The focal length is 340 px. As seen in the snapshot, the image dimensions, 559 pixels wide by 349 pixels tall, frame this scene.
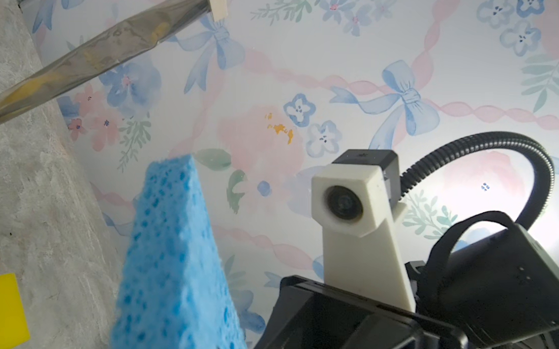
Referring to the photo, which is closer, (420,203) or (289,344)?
(289,344)

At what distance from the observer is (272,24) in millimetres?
736

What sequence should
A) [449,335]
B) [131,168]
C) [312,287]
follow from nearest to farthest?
[449,335], [312,287], [131,168]

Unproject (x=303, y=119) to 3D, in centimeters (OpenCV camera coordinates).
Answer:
(4.0, -10.7, 74.6)

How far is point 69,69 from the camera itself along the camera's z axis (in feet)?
1.005

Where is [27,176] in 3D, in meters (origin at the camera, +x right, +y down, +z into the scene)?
(-0.376, 0.004, 0.437)

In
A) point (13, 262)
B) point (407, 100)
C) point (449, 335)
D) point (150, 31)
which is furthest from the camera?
point (407, 100)

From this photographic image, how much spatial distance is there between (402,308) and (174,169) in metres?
0.167

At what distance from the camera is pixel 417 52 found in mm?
759

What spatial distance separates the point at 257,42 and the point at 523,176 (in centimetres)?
56.0

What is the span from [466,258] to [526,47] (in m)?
0.668

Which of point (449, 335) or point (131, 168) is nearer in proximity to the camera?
point (449, 335)

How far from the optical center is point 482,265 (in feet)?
0.809

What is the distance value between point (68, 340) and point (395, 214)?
0.442 meters

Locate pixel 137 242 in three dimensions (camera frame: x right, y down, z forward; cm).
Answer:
(-3.0, 1.4, 6.8)

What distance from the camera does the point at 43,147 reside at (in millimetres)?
507

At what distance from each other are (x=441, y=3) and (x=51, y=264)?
0.827 metres

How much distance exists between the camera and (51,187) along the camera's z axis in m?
0.492

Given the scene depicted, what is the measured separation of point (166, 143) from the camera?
72.1cm

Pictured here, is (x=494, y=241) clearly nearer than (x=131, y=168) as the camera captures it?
Yes

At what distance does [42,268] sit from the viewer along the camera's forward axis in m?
0.406

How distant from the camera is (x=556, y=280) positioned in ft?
0.747

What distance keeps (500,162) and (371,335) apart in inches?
27.67
